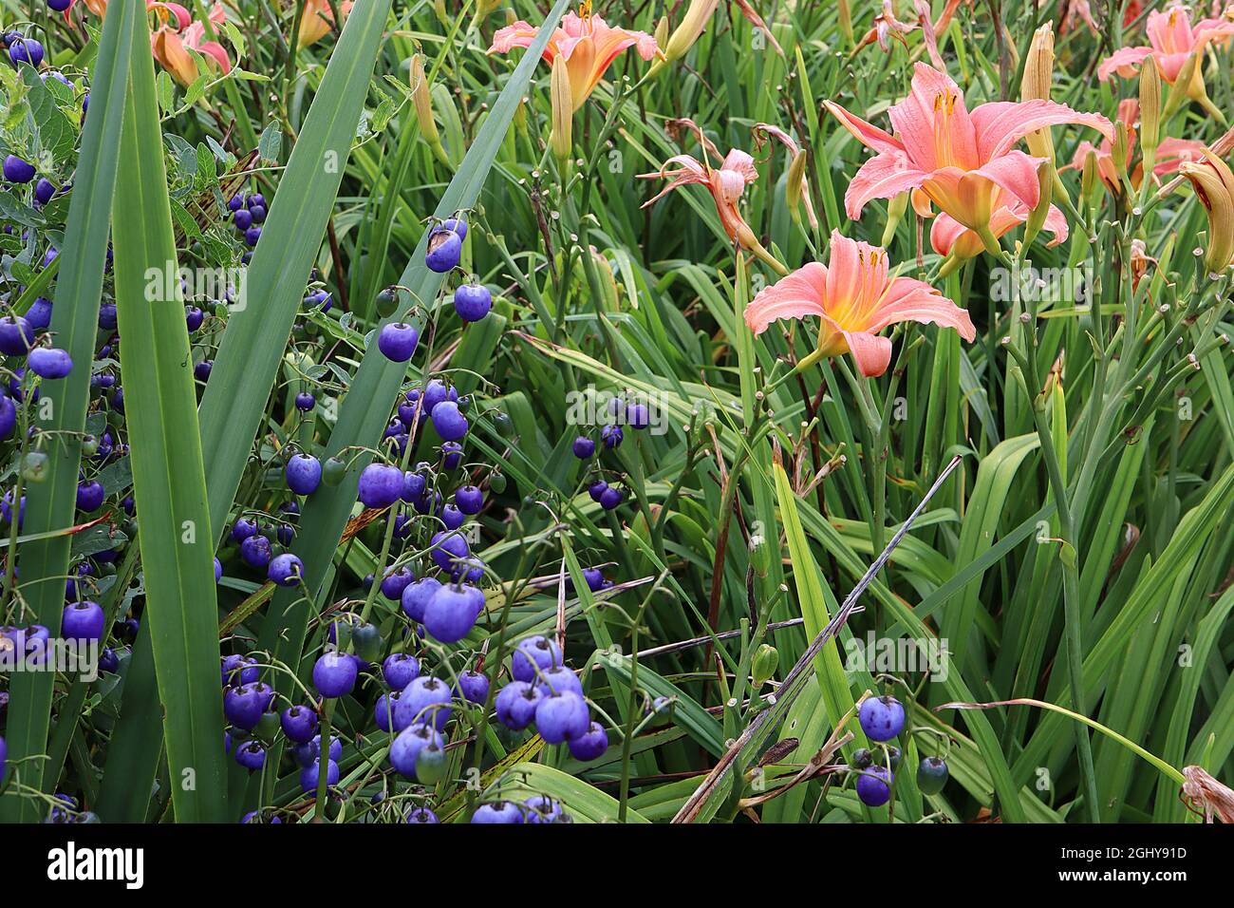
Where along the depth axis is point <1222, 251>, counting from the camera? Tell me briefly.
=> The camera is 62.6 cm from point <1222, 251>.
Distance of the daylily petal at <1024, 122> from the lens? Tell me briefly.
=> I'd say 61.4 cm.
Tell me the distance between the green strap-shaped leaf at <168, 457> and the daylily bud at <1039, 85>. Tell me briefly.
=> They're about 40.2 cm apart.
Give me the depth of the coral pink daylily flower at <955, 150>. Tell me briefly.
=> It's about 62.9 cm away.
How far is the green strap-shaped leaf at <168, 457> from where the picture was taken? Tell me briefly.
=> Close to 53.9 cm.
